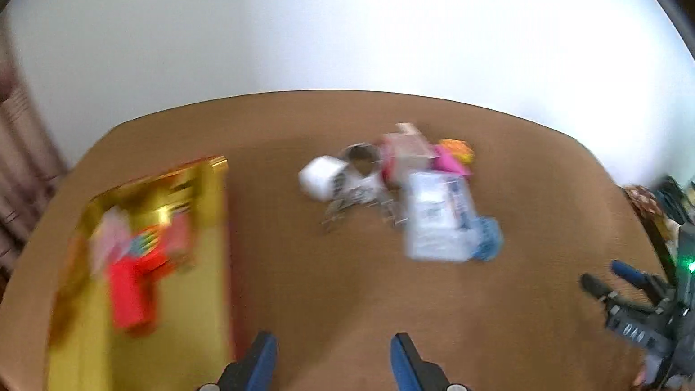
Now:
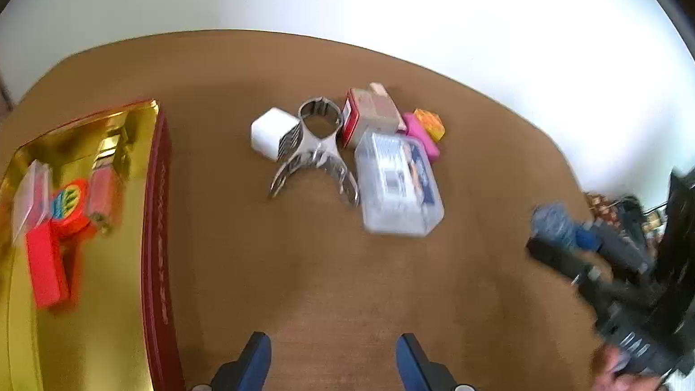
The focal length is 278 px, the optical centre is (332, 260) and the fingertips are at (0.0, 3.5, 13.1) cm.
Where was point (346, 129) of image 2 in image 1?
[386, 168]
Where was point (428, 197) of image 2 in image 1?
[466, 223]
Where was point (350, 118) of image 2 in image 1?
[388, 158]
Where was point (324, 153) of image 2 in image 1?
[367, 191]
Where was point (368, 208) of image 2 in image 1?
[410, 237]
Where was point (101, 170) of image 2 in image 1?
[178, 216]
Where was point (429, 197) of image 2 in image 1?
[468, 223]
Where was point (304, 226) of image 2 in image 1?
[357, 254]
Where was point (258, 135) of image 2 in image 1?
[306, 181]
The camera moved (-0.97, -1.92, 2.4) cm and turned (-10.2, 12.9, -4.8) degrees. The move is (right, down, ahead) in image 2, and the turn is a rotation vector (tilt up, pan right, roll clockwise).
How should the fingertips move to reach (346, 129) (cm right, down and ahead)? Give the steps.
In image 1: (386, 168)
Lens distortion: too large to triangulate
Depth by eye ≈ 23.5 cm
Right of the camera ≈ 1.3 cm
Down from the camera ≈ -12.0 cm
From the fingertips = (right, down, depth) − fingertips = (1.3, -12.0, 23.5) − (0.0, 3.5, 13.1) = (1.3, -15.5, 10.4) cm
Between the fingers? no
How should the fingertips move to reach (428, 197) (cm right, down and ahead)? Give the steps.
In image 1: (466, 223)
Lens distortion: too large to triangulate
Depth by eye ≈ 20.7 cm
Right of the camera ≈ 7.6 cm
Down from the camera ≈ -5.0 cm
From the fingertips = (right, down, depth) − fingertips = (7.6, -5.0, 20.7) − (0.0, 3.5, 13.1) = (7.6, -8.5, 7.6) cm
Between the fingers? no
